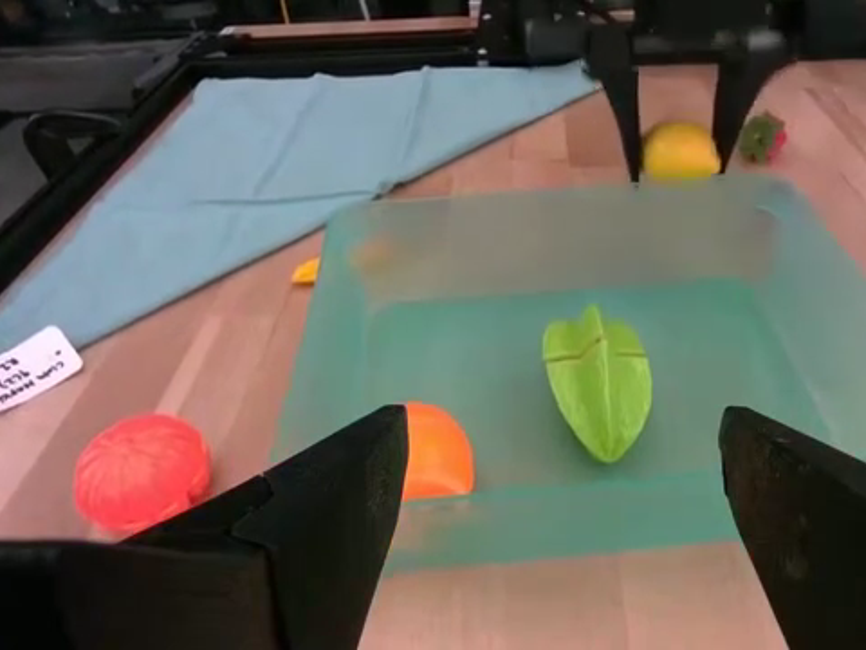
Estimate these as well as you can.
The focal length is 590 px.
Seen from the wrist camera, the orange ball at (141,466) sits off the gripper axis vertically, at 8.0 cm down.
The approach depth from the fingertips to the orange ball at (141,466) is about 11.1 cm.
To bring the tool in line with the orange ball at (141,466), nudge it left.
